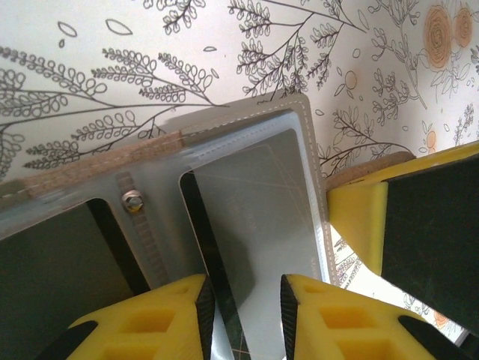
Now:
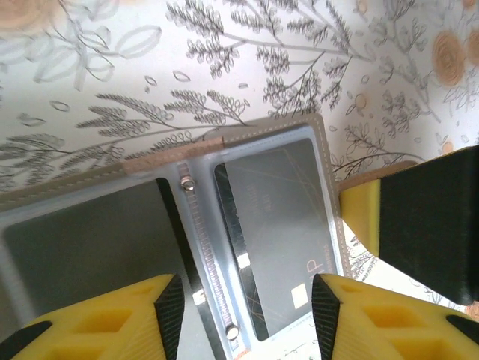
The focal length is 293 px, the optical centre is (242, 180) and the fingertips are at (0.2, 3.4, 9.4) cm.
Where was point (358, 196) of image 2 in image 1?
[354, 199]
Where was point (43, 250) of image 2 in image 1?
out of view
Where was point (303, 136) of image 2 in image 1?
[287, 126]
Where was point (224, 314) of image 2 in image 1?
out of view
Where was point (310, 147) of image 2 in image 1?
[295, 140]
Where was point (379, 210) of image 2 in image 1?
[383, 218]
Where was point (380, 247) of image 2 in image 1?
[383, 264]
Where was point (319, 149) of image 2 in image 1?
[305, 141]
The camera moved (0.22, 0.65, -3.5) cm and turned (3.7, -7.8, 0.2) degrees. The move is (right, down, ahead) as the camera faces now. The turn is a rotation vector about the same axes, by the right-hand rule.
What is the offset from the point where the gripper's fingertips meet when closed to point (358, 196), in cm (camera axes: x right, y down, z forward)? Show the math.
Same point in image 1: (354, 199)
Lens distortion: small
Corrected for the turn = (354, 199) rotated by (-3.7, 7.8, -0.2) degrees = (404, 220)
Shift in x = 404 − 358 = 46 px
Pixels from centre = 404 − 242 = 162 px
Depth = (focal length × move right − pixels from centre × move ahead) / shift = (293 × 0.22 − 162 × (-3.5)) / 46 = (64.46 − (-567)) / 46 = 631.46 / 46 = 13.7 cm
Right of the camera = (x − centre x) × depth / focal length = (358 − 242) × 13.7 / 293 = 5.4 cm
Down from the camera = (y − centre y) × depth / focal length = (196 − 180) × 13.7 / 293 = 0.7 cm
From the fingertips = (right, down, depth) − fingertips = (5.4, 0.7, 13.7) − (0.2, 3.4, 9.4) = (5.2, -2.7, 4.3) cm
Between the fingers? no
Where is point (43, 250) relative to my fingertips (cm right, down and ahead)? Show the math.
Same point in image 1: out of view, so can't triangulate
Depth ≈ 9.7 cm
Right of the camera = (x − centre x) × depth / focal length = (43 − 242) × 9.7 / 293 = -6.6 cm
Down from the camera = (y − centre y) × depth / focal length = (250 − 180) × 9.7 / 293 = 2.3 cm
From the fingertips = (right, down, depth) − fingertips = (-6.6, 2.3, 9.7) − (0.2, 3.4, 9.4) = (-6.8, -1.1, 0.3) cm
Between the fingers? no
